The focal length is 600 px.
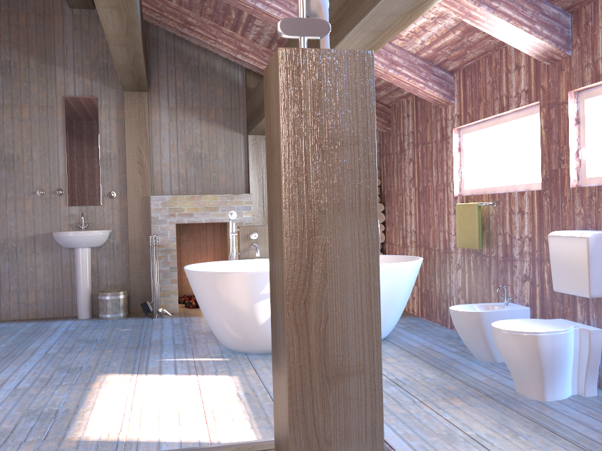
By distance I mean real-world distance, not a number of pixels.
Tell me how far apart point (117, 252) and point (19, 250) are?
1015mm

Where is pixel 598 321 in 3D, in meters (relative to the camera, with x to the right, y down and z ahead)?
(1.70, 0.55, 3.44)

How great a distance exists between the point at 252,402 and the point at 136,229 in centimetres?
374

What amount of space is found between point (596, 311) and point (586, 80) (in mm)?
1338

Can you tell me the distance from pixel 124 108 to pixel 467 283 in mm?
4093

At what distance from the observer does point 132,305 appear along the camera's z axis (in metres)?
6.63

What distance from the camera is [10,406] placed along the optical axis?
343cm

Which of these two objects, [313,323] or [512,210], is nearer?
[313,323]

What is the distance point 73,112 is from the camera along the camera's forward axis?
257 inches

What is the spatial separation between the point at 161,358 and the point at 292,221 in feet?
10.7

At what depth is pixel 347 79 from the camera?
5.11ft

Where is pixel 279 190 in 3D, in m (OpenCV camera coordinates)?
(-0.06, -0.09, 1.56)

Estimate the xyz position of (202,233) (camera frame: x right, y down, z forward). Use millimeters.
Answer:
(-1326, 113, 8047)

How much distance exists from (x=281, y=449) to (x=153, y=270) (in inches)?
203

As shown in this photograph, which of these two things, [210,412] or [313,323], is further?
[210,412]

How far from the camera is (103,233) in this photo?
6291 millimetres

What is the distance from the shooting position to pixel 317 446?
1553mm

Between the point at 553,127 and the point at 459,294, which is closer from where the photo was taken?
the point at 553,127

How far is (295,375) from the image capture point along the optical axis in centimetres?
154

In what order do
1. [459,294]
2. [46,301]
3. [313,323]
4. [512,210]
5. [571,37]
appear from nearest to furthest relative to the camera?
1. [313,323]
2. [571,37]
3. [512,210]
4. [459,294]
5. [46,301]

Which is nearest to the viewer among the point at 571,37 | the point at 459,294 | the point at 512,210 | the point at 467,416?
the point at 467,416

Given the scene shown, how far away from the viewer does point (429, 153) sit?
563 cm

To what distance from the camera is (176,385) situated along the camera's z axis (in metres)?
3.76
